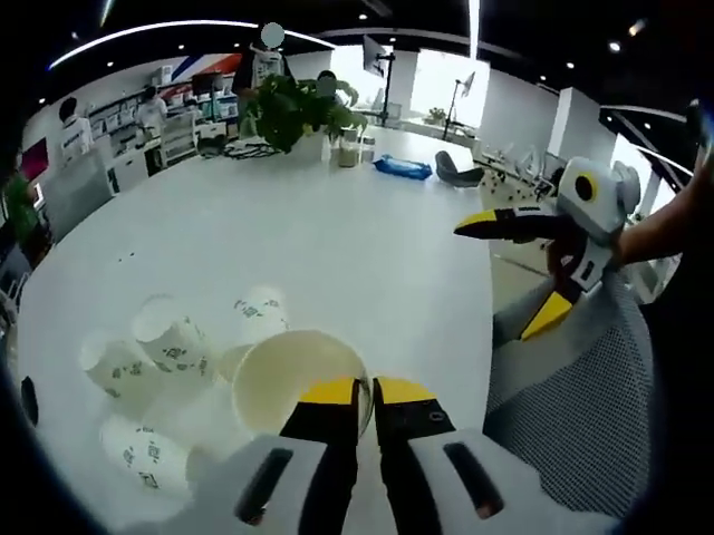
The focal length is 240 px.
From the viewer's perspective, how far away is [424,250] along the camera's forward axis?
1.274 ft

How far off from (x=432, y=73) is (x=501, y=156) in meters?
2.348

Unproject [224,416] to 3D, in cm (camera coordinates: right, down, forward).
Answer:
(-12.7, 13.5, 15.8)

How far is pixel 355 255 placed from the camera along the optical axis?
1.170 feet

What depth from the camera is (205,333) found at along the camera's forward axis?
0.221 m

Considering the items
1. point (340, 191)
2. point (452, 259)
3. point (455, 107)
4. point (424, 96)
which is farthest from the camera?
point (424, 96)

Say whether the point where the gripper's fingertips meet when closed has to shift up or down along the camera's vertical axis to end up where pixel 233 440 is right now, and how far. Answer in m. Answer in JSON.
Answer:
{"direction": "down", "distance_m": 0.100}

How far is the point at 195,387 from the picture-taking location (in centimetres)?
16.4

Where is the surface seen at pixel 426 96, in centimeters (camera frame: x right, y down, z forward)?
(136.1, -371.5, 398.4)

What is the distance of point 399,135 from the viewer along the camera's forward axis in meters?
1.440

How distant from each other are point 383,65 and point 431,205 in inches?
79.35

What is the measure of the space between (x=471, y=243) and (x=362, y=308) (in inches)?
10.76

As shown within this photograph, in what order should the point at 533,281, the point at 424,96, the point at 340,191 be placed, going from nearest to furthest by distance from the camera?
the point at 340,191, the point at 533,281, the point at 424,96

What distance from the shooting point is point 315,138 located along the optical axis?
2.129ft

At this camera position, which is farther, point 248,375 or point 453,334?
point 453,334

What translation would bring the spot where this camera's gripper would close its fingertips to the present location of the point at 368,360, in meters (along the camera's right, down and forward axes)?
(0.008, 0.043, 0.105)

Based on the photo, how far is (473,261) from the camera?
1.250ft

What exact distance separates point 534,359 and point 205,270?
477 mm

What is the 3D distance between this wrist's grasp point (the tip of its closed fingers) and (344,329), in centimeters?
13.3

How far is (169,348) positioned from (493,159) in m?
4.909

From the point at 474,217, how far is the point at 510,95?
550.8cm

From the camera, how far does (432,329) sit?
0.874 ft

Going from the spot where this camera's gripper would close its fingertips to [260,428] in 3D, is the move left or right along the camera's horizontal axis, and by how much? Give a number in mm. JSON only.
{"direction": "left", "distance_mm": 50}

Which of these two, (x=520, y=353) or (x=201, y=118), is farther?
(x=201, y=118)

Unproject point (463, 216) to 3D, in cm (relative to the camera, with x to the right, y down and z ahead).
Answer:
(23.6, -12.3, 51.5)

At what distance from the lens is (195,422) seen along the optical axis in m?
0.143

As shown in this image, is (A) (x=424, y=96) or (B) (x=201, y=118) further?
(A) (x=424, y=96)
